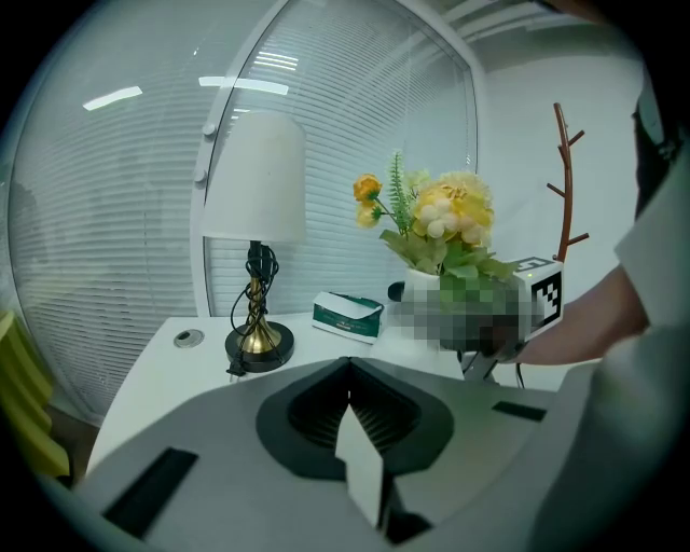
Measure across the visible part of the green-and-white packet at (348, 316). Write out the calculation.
Actual span ≈ 15.1 cm
Endpoints: (313, 307), (380, 324)
Apparent span = √((380 - 313)² + (324 - 307)²) = 69 px
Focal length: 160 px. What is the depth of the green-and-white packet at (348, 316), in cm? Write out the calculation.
Distance from the camera = focal length × actual span / apparent span = 160 × 15.1 / 69 = 35.0 cm
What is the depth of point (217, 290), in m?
0.336
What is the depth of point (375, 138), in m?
0.403
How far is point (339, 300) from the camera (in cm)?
38.0
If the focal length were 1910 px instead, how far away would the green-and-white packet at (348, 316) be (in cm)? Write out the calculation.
Distance from the camera = focal length × actual span / apparent span = 1910 × 15.1 / 69 = 418.0 cm
